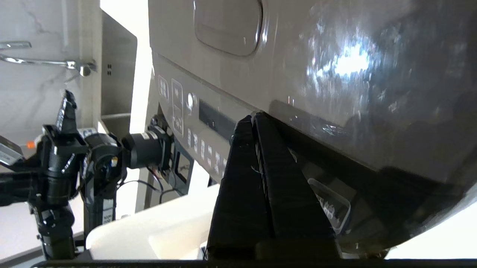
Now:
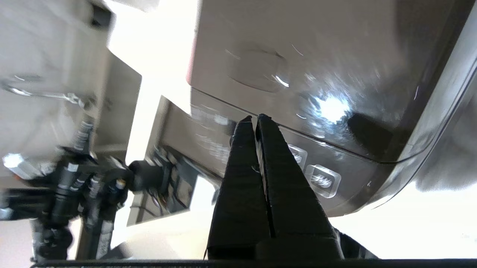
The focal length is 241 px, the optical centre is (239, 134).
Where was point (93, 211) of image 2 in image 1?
[89, 191]
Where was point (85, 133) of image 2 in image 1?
[64, 111]
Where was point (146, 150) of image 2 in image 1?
[146, 119]
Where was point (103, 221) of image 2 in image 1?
[103, 199]
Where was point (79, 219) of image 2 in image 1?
[79, 196]
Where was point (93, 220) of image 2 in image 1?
[91, 199]
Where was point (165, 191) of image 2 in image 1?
[165, 166]
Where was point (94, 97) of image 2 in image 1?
[92, 61]
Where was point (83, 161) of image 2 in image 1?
[68, 142]
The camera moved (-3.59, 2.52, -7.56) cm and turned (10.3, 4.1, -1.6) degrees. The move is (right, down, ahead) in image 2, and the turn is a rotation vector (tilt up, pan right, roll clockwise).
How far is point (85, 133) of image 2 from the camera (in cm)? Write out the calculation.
In image 1: (64, 111)
Lens distortion: small
Corrected for the turn = (64, 111) rotated by (-10.3, -4.1, 1.6) degrees = (37, 149)
Shift in x = 37 − 85 = -48 px
Pixels from centre = 37 − 239 = -202 px
Depth = (focal length × move right − pixels from centre × move ahead) ÷ shift = (241 × (-3.59) − (-202) × (-7.56)) ÷ (-48) = (-865.19 − 1527.12) ÷ (-48) = -2392.31 ÷ (-48) = 49.8 cm
